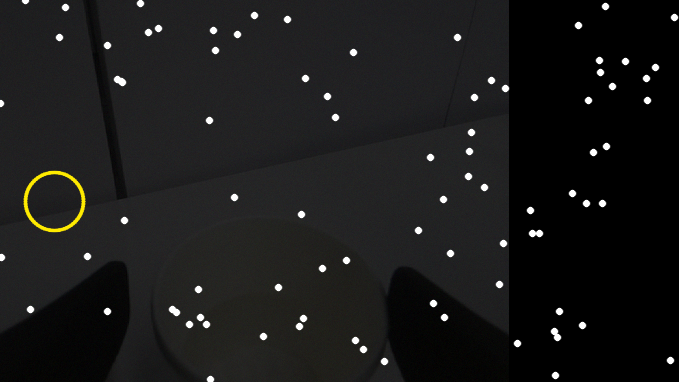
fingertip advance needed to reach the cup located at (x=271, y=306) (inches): 2
